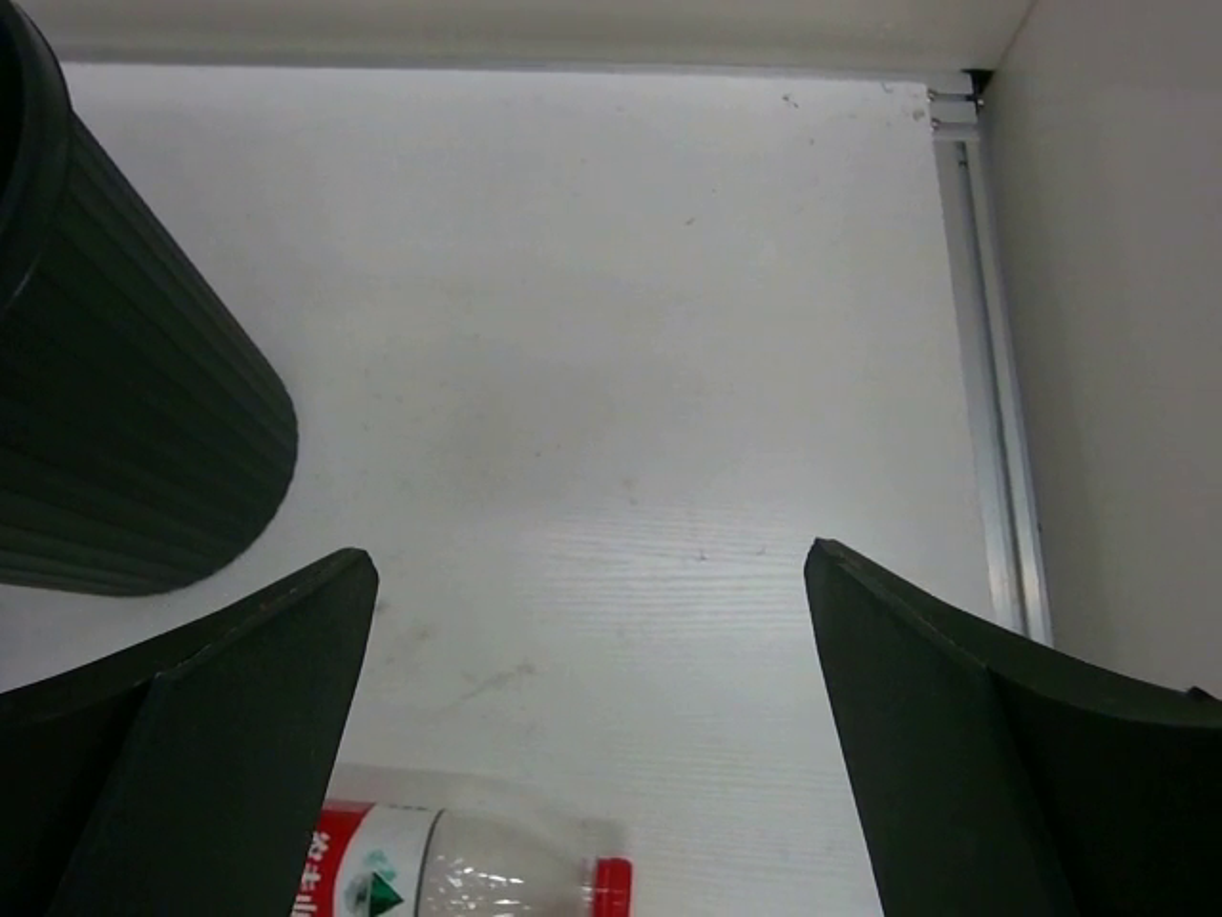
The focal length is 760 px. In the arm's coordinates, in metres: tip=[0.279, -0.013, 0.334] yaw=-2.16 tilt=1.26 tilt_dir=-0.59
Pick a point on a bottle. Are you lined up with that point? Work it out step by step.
Bottle: at (396, 860)
Where the gripper would land if lowered vertically: (620, 701)
Offset right in the picture ≈ -0.108 m
Offset up in the picture ≈ -0.077 m
Picture right, in the arm's axes = (cos(yaw), sin(yaw)) = (cos(-2.16), sin(-2.16)) = (-0.556, -0.831)
Picture up, in the arm's axes = (-sin(yaw), cos(yaw)) = (0.831, -0.556)
Move = offset right · picture right + offset up · picture up = -0.108 · (-0.556, -0.831) + (-0.077) · (0.831, -0.556) = (-0.004, 0.133) m
Goal = tip + move = (0.279, -0.013) + (-0.004, 0.133) = (0.275, 0.120) m
Distance to move = √((-0.004)² + 0.133²) = 0.133 m
Lined up (within 0.02 m)? 0.133 ≥ 0.02, so no
